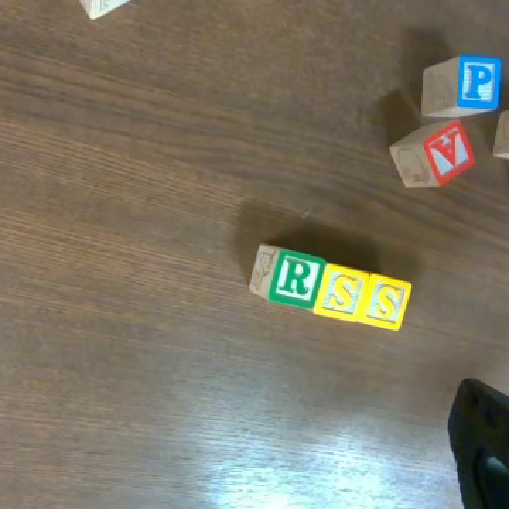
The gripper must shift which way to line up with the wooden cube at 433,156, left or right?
right
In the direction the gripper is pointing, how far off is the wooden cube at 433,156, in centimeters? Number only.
20.2
